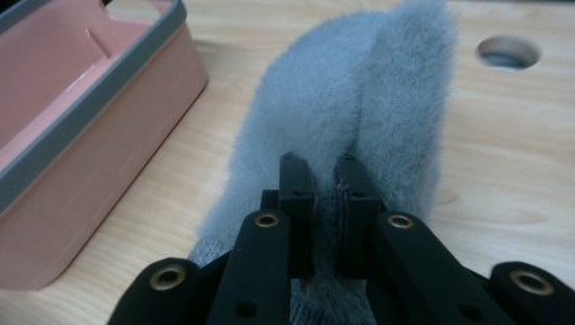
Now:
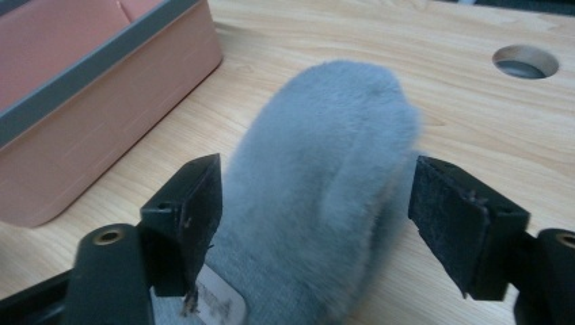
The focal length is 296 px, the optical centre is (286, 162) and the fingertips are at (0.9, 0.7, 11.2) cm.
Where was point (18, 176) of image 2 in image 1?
[17, 242]
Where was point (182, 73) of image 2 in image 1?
[171, 102]
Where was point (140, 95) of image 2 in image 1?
[132, 132]
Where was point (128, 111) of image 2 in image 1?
[121, 151]
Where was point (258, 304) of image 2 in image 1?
out of view
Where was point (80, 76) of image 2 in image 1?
[71, 126]
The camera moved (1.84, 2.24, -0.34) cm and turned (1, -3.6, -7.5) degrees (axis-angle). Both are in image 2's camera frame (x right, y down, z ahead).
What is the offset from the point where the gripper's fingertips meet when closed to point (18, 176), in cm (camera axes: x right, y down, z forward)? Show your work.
In image 1: (17, 242)
Lens distortion: small
Corrected for the turn = (17, 242) rotated by (-1, 3.6, 7.5) degrees = (40, 210)
Disparity in y = 210 − 176 = 34 px
Pixels from centre = 210 − 162 = 48 px
Depth = (focal length × move down − pixels from centre × move ahead) / disparity = (296 × 2.24 − 48 × (-0.34)) / 34 = (663.04 − (-16.32)) / 34 = 679.36 / 34 = 20.0 cm
Right of the camera ≈ -18.4 cm
Down from the camera ≈ 1.0 cm
Offset = (right, down, depth) − fingertips = (-18.4, 1.0, 20.0) − (0.9, 0.7, 11.2) = (-19.3, 0.3, 8.8) cm
Between the fingers? no
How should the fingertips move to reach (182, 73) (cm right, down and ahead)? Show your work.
In image 1: (171, 102)
Lens distortion: small
Corrected for the turn = (171, 102) rotated by (-1, 3.6, 7.5) degrees = (200, 96)
Disparity in y = 96 − 73 = 23 px
Pixels from centre = 96 − 162 = -66 px
Depth = (focal length × move down − pixels from centre × move ahead) / disparity = (296 × 2.24 − (-66) × (-0.34)) / 23 = (663.04 − 22.44) / 23 = 640.6 / 23 = 27.9 cm
Right of the camera = (x − centre x) × depth / focal length = (182 − 286) × 27.9 / 296 = -9.8 cm
Down from the camera = (y − centre y) × depth / focal length = (73 − 162) × 27.9 / 296 = -8.4 cm
Offset = (right, down, depth) − fingertips = (-9.8, -8.4, 27.9) − (0.9, 0.7, 11.2) = (-10.7, -9.1, 16.7) cm
Between the fingers? no
